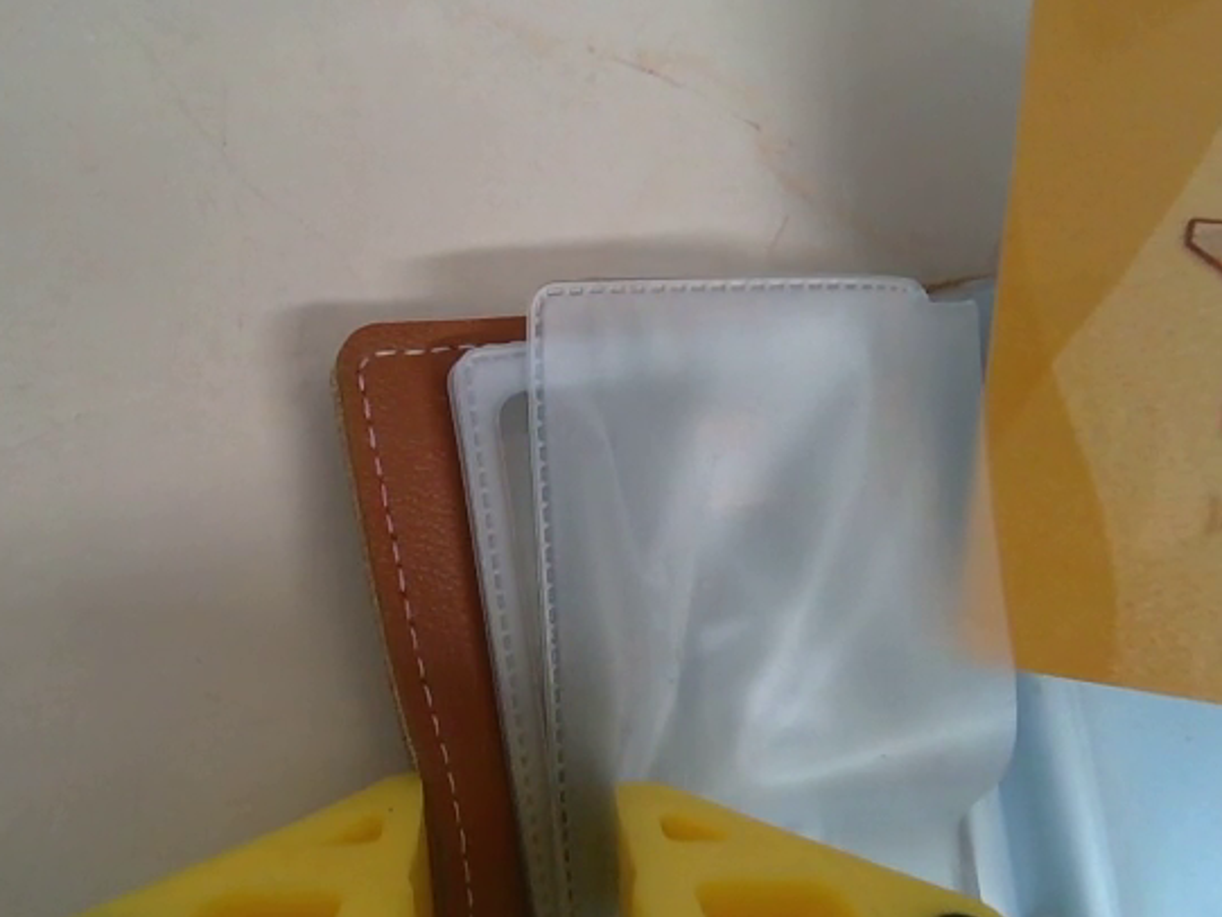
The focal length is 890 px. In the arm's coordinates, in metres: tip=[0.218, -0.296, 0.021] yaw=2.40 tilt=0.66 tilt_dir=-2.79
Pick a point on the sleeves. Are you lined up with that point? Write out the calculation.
Sleeves: at (737, 547)
Where the gripper would land if it went straight down: (526, 830)
Gap right in the picture ~ 0.021 m
Gap up in the picture ~ 0.030 m
Picture right, in the arm's axes = (cos(yaw), sin(yaw)) = (cos(2.40), sin(2.40)) = (-0.737, 0.675)
Picture up, in the arm's axes = (-sin(yaw), cos(yaw)) = (-0.675, -0.737)
Move = gap right * picture right + gap up * picture up = 0.021 * (-0.737, 0.675) + 0.030 * (-0.675, -0.737) = (-0.036, -0.008) m
New position = tip + move = (0.218, -0.296) + (-0.036, -0.008) = (0.182, -0.304) m
Distance to move = sqrt((-0.036)**2 + (-0.008)**2) = 0.037 m
Lined up (within 0.02 m)? 0.037 >= 0.02, so no
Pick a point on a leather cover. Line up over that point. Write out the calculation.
Leather cover: at (421, 615)
Where the gripper would land if it went straight down: (526, 830)
Gap right in the picture ~ -0.012 m
Gap up in the picture ~ 0.022 m
Picture right, in the arm's axes = (cos(yaw), sin(yaw)) = (cos(2.40), sin(2.40)) = (-0.737, 0.675)
Picture up, in the arm's axes = (-sin(yaw), cos(yaw)) = (-0.675, -0.737)
Move = gap right * picture right + gap up * picture up = -0.012 * (-0.737, 0.675) + 0.022 * (-0.675, -0.737) = (-0.006, -0.024) m
New position = tip + move = (0.218, -0.296) + (-0.006, -0.024) = (0.212, -0.320) m
Distance to move = sqrt((-0.006)**2 + (-0.024)**2) = 0.025 m
Lined up already (within 0.02 m)? 0.025 >= 0.02, so no
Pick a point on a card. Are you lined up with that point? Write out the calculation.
Card: at (1123, 342)
Where the gripper would land if it went straight down: (526, 830)
Gap right in the picture ~ 0.052 m
Gap up in the picture ~ 0.049 m
Picture right, in the arm's axes = (cos(yaw), sin(yaw)) = (cos(2.40), sin(2.40)) = (-0.737, 0.675)
Picture up, in the arm's axes = (-sin(yaw), cos(yaw)) = (-0.675, -0.737)
Move = gap right * picture right + gap up * picture up = 0.052 * (-0.737, 0.675) + 0.049 * (-0.675, -0.737) = (-0.071, -0.001) m
New position = tip + move = (0.218, -0.296) + (-0.071, -0.001) = (0.147, -0.297) m
Distance to move = sqrt((-0.071)**2 + (-0.001)**2) = 0.071 m
Lined up (within 0.02 m)? 0.071 >= 0.02, so no
